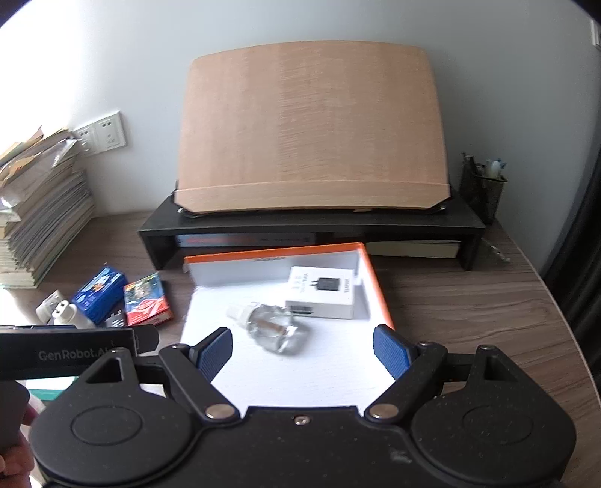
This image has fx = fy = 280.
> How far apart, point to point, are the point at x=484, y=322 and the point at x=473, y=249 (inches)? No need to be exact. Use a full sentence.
The distance of the point at x=484, y=322 from the point at x=473, y=249 is about 4 inches.
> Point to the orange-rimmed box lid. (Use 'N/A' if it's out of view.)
x=375, y=285
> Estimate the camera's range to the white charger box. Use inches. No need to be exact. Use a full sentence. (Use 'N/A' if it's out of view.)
In this image, the depth of the white charger box is roughly 12 inches.
